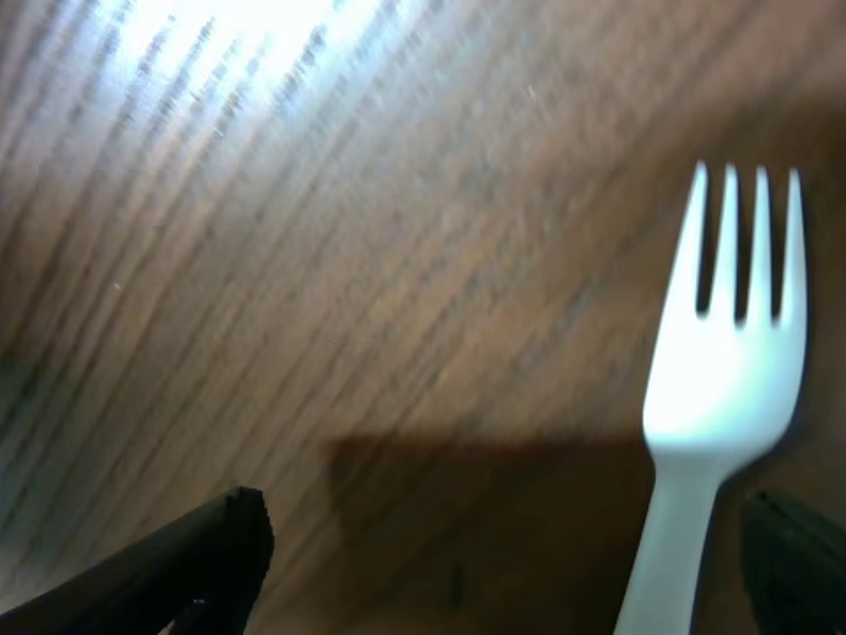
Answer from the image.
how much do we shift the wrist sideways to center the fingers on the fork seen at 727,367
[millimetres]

Maybe 40 millimetres right.

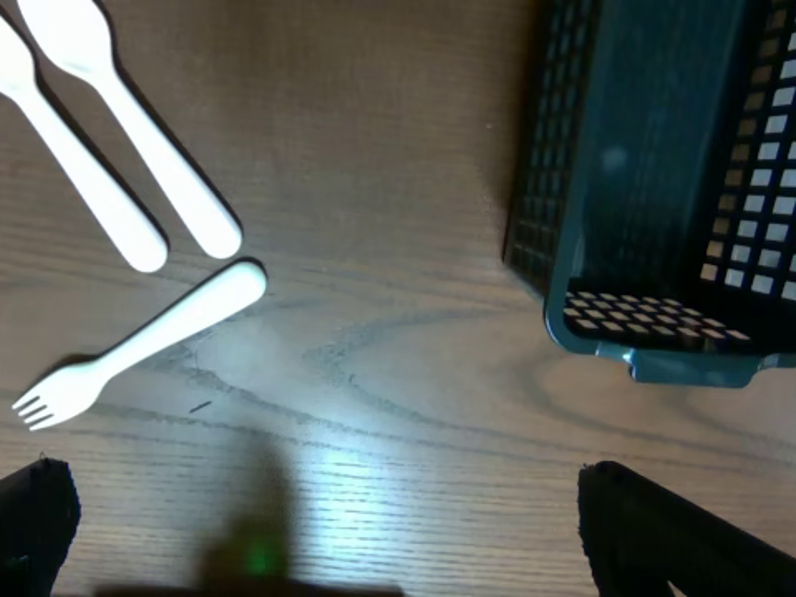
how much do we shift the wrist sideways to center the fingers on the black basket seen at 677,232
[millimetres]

Maybe 199 millimetres right.

